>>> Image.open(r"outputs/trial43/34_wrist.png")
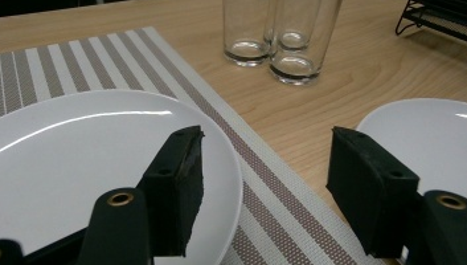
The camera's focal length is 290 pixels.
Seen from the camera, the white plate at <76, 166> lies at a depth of 20.6 centimetres.
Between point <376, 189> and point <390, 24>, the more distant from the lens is point <390, 24>.
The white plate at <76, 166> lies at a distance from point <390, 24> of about 47.3 centimetres.
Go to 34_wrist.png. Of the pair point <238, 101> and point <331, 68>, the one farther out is point <331, 68>.
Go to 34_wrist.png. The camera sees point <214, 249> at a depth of 15.5 centimetres.
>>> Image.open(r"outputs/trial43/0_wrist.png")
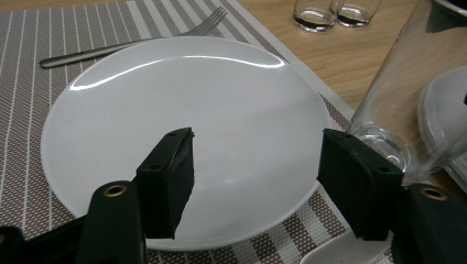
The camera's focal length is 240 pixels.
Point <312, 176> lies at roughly 15.0 centimetres from the camera.
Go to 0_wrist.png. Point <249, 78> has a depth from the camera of 22.3 centimetres.
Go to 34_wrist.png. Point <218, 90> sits 29.1 centimetres from the camera.
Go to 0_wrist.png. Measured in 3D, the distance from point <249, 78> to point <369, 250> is 16.0 centimetres.
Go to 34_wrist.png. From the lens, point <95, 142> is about 22.2 centimetres away.
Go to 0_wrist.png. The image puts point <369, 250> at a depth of 13.7 centimetres.
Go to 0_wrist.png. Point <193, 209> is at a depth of 14.4 centimetres.
